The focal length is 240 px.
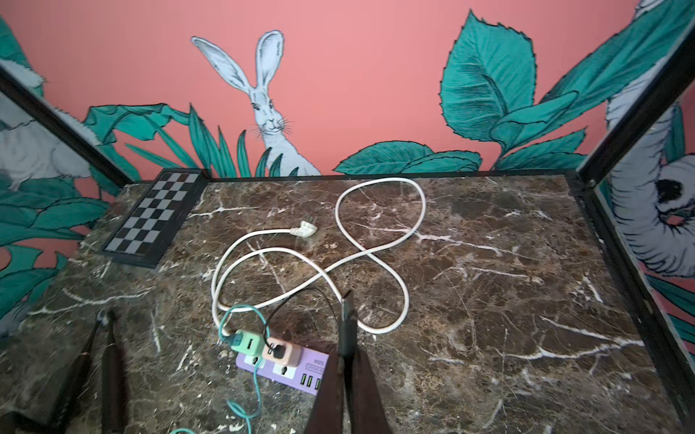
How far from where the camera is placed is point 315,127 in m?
0.535

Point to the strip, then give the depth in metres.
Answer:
[297,369], 0.352 metres

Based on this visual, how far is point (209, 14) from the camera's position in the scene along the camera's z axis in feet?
1.295

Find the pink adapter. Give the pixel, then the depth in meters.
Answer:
(283, 350), 0.318 meters

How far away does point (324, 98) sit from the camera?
481 mm

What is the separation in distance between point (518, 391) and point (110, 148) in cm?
99.8

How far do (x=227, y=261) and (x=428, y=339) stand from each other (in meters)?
0.407

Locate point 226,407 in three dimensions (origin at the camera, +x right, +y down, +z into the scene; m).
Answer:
(-0.178, 0.259, 0.366)

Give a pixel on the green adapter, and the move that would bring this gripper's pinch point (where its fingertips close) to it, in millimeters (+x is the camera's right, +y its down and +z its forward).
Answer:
(246,343), offset (-135, 104, 240)

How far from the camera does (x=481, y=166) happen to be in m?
0.554

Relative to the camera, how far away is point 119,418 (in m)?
0.368

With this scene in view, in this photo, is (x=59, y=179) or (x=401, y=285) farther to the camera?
(x=59, y=179)

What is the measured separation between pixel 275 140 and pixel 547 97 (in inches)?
21.23

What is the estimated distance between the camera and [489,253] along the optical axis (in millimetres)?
431

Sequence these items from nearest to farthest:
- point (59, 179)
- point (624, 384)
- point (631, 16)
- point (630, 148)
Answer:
point (624, 384) → point (631, 16) → point (630, 148) → point (59, 179)

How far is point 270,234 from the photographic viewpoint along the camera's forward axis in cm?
52.9

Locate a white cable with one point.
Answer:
(370, 253)

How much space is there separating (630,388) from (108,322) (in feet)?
2.727

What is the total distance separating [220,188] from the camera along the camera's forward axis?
634 mm

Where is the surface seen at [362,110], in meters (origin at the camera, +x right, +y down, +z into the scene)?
(0.037, -0.213, 0.492)

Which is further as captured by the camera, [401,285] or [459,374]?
[401,285]
